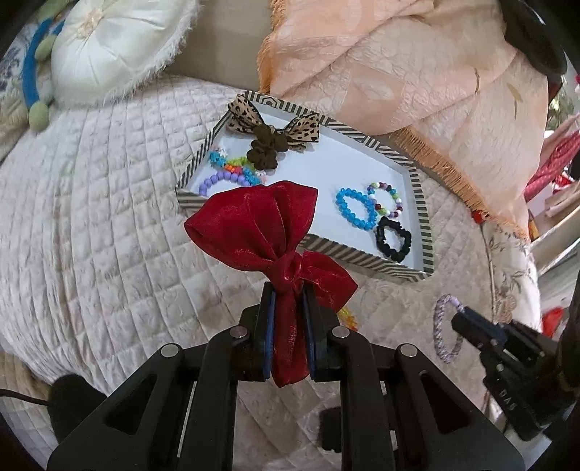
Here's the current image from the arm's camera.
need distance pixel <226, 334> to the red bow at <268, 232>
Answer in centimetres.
roughly 5.3 cm
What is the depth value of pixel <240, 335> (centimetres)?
7.4 cm.
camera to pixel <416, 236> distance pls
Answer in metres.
It's roughly 0.307 m from the lens.
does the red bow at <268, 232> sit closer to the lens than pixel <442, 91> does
yes
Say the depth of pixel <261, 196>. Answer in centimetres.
Its depth is about 10.8 cm.
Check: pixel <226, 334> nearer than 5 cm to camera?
no
